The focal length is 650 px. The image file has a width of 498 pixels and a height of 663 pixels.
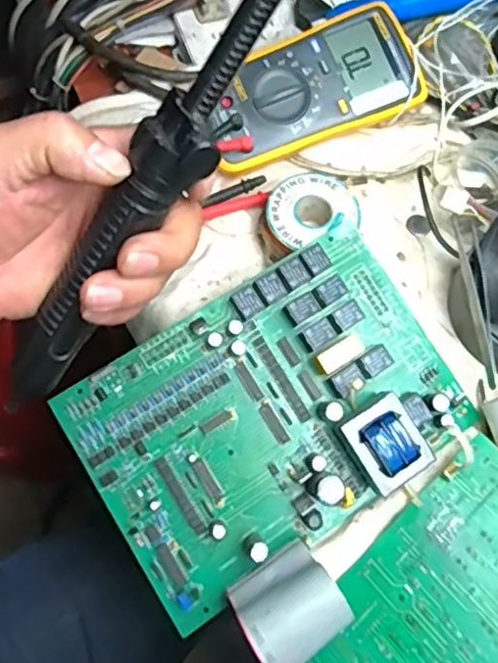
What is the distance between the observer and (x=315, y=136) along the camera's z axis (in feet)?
1.60

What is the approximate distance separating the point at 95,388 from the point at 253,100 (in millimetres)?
238

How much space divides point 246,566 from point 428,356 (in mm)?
175

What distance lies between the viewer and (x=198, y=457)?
0.41m

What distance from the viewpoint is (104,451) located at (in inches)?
16.17

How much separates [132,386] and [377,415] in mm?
152

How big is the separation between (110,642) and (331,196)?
0.37m

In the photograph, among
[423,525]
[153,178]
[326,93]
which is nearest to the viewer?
[153,178]

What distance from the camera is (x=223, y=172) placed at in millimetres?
483

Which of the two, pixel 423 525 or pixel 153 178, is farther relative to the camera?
pixel 423 525

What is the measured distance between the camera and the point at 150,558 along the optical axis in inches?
16.02

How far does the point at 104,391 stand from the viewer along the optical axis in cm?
41.5

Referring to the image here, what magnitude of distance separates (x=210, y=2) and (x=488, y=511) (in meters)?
0.45

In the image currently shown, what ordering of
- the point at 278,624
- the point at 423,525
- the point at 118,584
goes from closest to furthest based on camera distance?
1. the point at 278,624
2. the point at 423,525
3. the point at 118,584

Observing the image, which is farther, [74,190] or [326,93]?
[326,93]

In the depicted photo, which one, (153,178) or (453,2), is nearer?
(153,178)

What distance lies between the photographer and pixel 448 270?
47.5cm

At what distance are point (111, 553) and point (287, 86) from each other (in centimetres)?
38.6

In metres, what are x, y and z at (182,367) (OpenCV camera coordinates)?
(-0.042, 0.022, 0.420)

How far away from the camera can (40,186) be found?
0.27 m

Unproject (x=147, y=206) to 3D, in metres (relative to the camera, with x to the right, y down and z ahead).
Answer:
(-0.044, -0.055, 0.279)

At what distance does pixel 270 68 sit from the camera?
47.6 cm

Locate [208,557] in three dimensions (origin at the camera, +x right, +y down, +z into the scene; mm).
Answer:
(-24, 133, 409)
